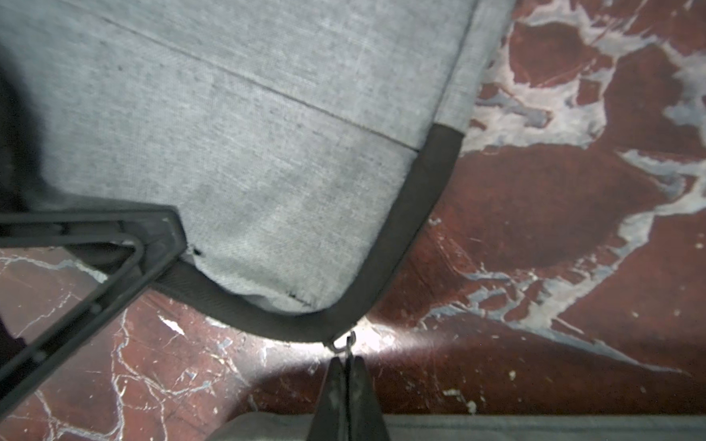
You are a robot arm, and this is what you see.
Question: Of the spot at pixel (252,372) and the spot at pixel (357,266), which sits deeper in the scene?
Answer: the spot at pixel (252,372)

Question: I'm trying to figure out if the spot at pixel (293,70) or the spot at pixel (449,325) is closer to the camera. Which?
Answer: the spot at pixel (293,70)

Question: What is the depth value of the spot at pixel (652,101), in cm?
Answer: 9.2 cm

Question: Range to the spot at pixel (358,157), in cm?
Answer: 9.6 cm

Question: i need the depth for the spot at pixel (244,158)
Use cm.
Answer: 9.3 cm

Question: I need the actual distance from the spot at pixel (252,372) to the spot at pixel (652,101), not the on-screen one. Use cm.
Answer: 18.9 cm

